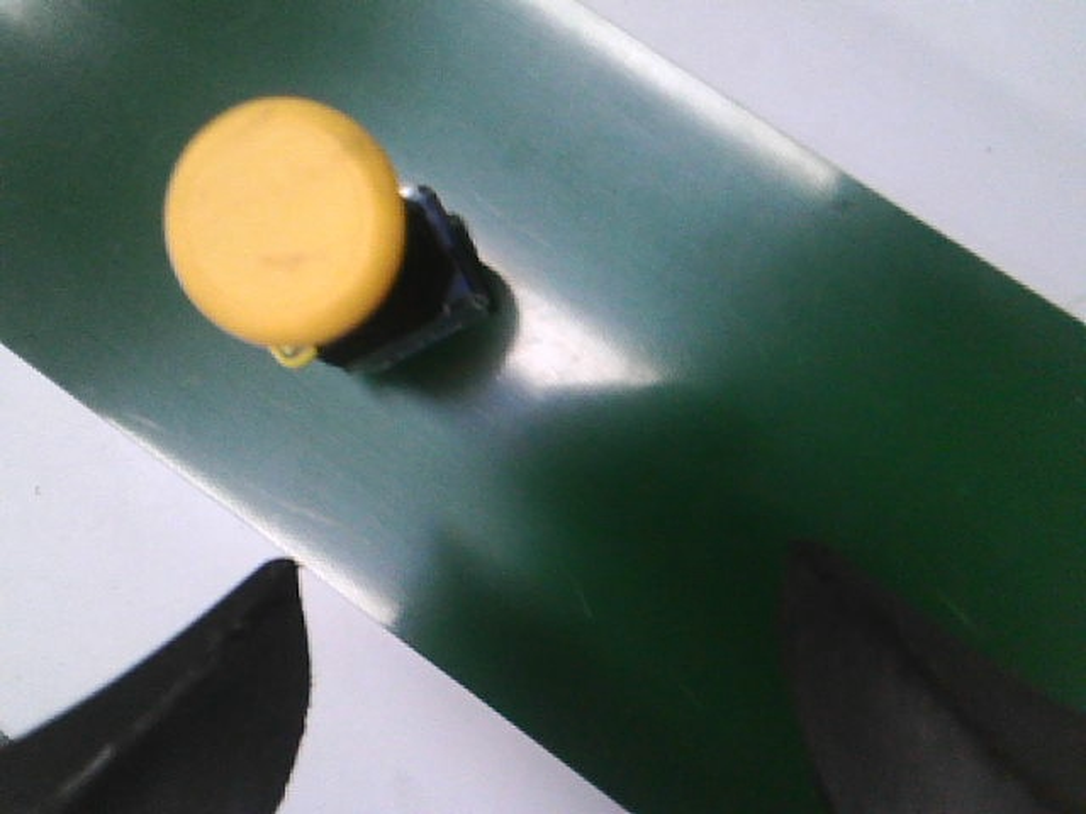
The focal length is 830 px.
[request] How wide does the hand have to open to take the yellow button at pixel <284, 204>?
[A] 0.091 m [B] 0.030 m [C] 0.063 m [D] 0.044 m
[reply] [B] 0.030 m
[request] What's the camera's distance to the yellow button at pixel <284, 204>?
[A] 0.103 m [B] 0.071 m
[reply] [A] 0.103 m
